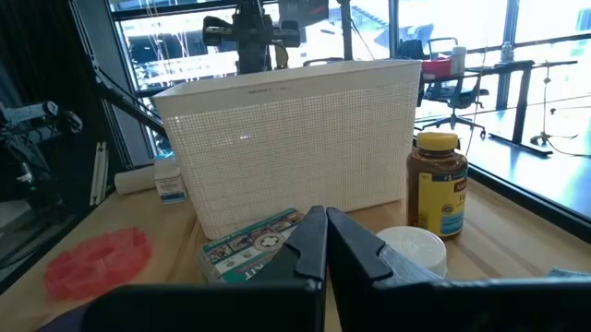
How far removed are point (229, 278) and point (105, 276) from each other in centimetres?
19.8

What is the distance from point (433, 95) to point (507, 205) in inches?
138.27

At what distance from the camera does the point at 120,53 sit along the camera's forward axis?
9.874 ft

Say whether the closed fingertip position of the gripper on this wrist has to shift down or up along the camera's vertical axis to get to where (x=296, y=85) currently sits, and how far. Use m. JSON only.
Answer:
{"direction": "up", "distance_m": 0.124}

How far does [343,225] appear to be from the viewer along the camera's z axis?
0.088 metres

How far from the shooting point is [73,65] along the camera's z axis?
63.2 cm

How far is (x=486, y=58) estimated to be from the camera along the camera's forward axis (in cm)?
365.4

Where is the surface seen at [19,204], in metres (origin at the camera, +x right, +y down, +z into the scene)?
(-0.701, 0.093, 0.737)

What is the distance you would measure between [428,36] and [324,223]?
13.044ft

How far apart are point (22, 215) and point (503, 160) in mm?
3191

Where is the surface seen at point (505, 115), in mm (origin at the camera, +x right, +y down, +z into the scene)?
(2453, -617, 3561)

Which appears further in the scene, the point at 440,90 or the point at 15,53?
the point at 440,90

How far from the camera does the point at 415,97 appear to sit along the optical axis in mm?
419

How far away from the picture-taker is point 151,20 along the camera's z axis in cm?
303.7

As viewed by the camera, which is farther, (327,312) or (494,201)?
(494,201)

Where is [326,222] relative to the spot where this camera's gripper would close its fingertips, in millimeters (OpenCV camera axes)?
(-3, -2, -20)

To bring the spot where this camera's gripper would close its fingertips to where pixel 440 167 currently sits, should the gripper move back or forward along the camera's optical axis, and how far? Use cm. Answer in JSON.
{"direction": "forward", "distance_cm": 24.0}

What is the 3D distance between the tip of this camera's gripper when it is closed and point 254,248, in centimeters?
24.0

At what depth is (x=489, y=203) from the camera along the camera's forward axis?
1.495ft

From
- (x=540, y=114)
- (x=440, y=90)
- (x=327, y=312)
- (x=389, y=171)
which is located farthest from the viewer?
(x=440, y=90)

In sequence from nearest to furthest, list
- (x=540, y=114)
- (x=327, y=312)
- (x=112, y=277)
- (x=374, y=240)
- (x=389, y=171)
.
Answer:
(x=374, y=240) → (x=327, y=312) → (x=112, y=277) → (x=389, y=171) → (x=540, y=114)

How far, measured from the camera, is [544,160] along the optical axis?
8.477 feet

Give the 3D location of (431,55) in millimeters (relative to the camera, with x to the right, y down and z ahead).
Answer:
(1160, -990, 2646)

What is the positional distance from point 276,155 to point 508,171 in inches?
106.16

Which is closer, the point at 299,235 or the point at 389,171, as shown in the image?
the point at 299,235

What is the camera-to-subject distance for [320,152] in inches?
16.88

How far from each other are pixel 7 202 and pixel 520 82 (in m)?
3.670
